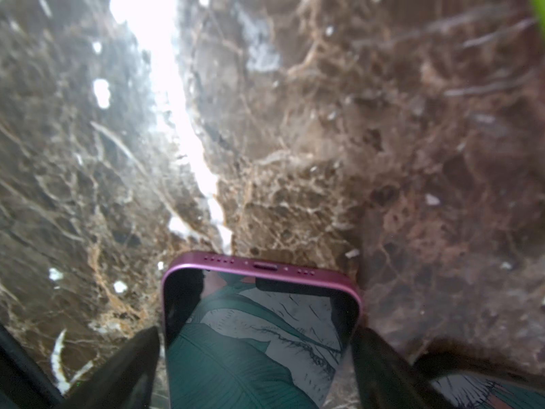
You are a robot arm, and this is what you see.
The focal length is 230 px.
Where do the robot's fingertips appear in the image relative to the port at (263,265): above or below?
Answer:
below
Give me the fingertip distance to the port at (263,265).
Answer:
36 mm
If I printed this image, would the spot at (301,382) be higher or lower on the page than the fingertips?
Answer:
lower
